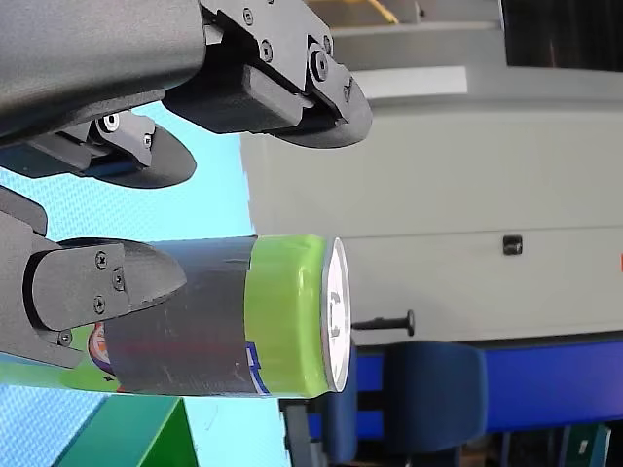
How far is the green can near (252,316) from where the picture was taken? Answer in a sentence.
In this image, the depth of the green can near (252,316) is roughly 0.21 metres.
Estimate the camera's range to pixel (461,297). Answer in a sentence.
Pixel (461,297) is at a depth of 2.61 metres.
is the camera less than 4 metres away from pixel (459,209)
yes
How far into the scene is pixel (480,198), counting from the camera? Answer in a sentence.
Pixel (480,198) is at a depth of 2.52 metres.
